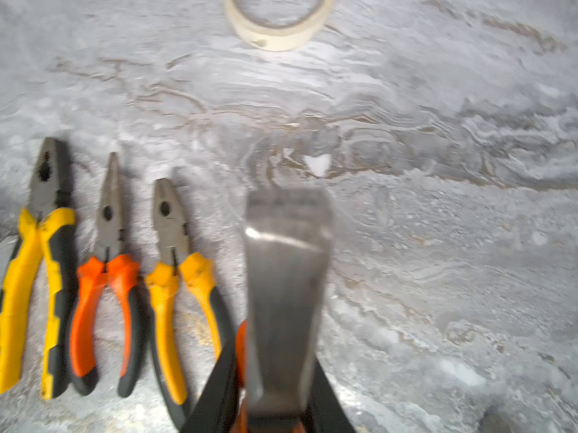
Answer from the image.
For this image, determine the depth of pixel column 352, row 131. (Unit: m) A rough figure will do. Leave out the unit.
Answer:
0.21
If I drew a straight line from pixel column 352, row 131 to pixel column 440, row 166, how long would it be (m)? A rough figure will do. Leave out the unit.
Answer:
0.08
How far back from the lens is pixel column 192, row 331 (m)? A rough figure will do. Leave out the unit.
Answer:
0.18
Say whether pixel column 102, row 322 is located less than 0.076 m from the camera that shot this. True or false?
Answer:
false
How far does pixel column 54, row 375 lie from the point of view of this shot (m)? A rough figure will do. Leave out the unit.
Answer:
0.15
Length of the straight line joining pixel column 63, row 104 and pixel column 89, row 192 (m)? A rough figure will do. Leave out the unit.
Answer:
0.08
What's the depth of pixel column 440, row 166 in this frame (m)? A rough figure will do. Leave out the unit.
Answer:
0.21
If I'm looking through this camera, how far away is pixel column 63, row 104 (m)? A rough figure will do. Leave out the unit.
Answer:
0.19
